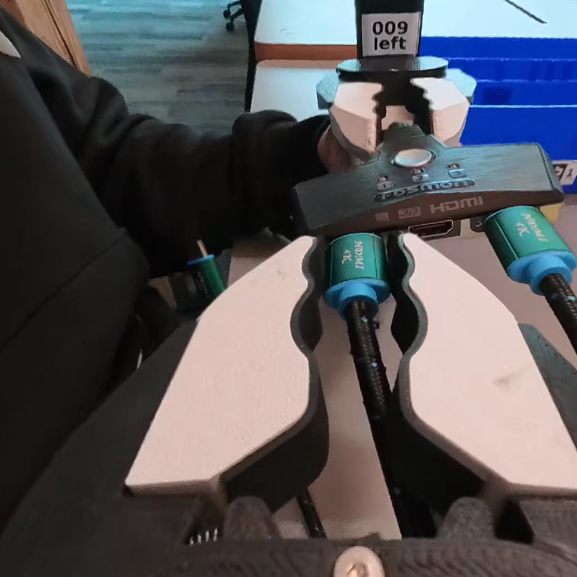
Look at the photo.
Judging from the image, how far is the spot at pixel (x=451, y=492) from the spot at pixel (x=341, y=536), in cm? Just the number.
18.7
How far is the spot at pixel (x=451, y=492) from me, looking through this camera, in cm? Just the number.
6.7
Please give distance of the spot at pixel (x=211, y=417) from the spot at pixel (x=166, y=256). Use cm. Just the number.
34.5
